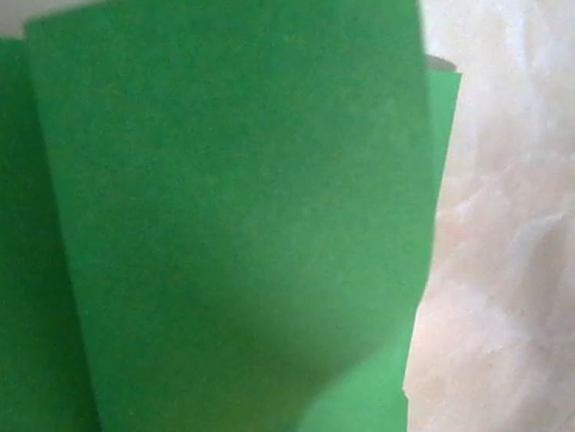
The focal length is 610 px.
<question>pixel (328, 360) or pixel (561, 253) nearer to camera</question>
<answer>Pixel (328, 360).</answer>
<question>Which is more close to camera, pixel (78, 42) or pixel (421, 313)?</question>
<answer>Pixel (78, 42).</answer>
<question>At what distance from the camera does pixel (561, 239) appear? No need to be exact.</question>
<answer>About 135 mm.</answer>
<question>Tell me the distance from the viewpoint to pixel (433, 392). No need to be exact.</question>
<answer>About 115 mm.</answer>
